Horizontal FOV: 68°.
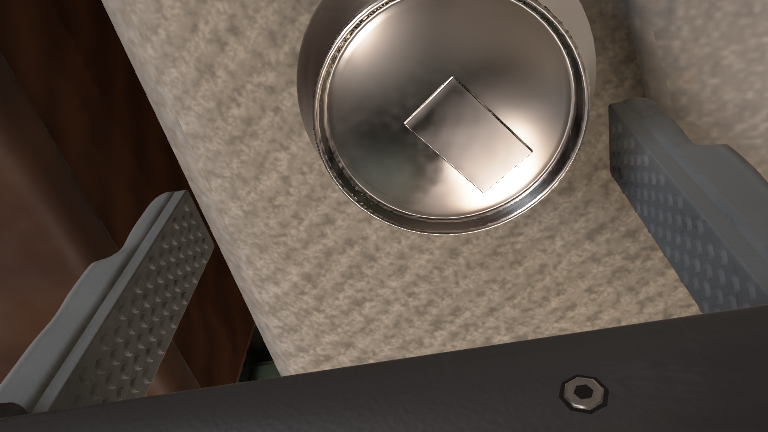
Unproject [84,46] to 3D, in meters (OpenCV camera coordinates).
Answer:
(-0.163, -0.092, 0.309)

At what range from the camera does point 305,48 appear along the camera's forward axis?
11.8 cm

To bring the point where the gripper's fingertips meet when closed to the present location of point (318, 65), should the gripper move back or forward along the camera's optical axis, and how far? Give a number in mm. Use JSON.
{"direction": "back", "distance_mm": 40}

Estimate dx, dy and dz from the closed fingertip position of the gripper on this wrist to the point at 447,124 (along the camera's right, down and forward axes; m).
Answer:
(0.010, -0.009, -0.038)

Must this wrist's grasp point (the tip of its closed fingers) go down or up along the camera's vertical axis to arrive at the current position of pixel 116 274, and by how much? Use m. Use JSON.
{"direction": "down", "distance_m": 0.022}

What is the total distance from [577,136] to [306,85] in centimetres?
5.6

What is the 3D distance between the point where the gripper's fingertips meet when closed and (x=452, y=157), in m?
0.04

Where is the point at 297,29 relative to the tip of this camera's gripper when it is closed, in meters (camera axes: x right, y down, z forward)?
(-0.035, -0.060, 0.059)

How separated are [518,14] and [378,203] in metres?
0.05

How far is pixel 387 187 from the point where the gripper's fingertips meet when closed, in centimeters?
2.8

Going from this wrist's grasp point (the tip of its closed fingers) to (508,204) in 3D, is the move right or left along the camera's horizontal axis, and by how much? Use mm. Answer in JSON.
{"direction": "right", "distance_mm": 25}

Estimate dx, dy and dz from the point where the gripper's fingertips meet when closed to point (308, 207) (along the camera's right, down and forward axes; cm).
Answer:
(-3.7, 0.6, 10.2)

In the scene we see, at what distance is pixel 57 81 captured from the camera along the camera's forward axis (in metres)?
0.28

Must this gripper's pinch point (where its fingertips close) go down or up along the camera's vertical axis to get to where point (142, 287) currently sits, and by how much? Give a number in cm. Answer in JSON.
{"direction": "down", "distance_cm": 2.5}

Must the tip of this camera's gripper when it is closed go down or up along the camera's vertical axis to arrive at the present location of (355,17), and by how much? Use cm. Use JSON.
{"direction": "up", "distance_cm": 2.6}

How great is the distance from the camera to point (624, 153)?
0.13 meters

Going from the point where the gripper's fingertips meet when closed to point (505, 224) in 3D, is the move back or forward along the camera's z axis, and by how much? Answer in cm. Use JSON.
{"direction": "forward", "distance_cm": 10.4}

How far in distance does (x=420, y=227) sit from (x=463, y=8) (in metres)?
0.05

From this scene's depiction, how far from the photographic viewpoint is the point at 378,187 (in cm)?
12.4

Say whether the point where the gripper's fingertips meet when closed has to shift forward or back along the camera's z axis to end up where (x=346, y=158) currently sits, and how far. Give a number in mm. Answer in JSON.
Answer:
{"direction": "back", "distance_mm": 32}
